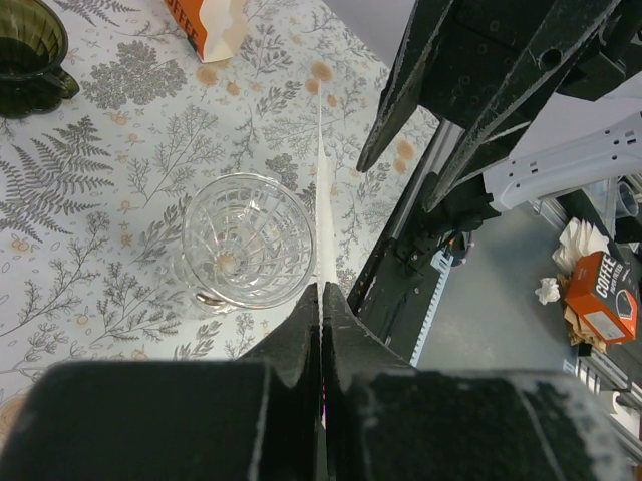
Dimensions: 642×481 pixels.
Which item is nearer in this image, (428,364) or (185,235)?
(185,235)

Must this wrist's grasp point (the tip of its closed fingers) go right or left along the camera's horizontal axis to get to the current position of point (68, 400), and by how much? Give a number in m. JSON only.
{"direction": "left", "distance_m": 0.019}

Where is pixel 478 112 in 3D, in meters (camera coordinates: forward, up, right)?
(0.220, 0.073, 0.085)

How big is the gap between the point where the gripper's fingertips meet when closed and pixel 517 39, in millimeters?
157

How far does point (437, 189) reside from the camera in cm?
18.4

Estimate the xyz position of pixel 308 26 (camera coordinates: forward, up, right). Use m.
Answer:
(0.683, 0.376, -0.033)

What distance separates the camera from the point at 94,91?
0.469 meters

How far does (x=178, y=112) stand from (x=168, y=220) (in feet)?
0.498

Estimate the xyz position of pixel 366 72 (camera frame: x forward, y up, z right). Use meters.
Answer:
(0.726, 0.313, 0.073)

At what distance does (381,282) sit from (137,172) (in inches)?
14.57

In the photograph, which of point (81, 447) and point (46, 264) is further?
point (46, 264)

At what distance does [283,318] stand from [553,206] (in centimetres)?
74.4

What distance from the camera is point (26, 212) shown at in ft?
1.319

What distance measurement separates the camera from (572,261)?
0.858 metres

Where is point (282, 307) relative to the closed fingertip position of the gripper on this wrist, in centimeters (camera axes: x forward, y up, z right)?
(36.8, -6.6, -5.7)

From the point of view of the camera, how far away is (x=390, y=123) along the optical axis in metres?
0.193

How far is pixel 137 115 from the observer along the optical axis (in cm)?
48.8

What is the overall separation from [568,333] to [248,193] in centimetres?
79.5

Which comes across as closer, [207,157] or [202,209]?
[202,209]

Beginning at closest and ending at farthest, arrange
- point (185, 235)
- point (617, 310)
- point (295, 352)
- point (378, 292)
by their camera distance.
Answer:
1. point (295, 352)
2. point (185, 235)
3. point (378, 292)
4. point (617, 310)

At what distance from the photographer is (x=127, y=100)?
1.596 ft

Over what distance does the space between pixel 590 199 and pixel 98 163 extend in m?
1.083

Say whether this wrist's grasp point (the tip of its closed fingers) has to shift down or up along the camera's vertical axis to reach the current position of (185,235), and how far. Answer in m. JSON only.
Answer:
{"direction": "up", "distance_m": 0.024}

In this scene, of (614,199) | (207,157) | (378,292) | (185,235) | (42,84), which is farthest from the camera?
(614,199)

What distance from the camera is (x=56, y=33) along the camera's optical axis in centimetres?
39.2

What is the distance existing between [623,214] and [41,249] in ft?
4.314

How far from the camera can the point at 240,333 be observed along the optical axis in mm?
480
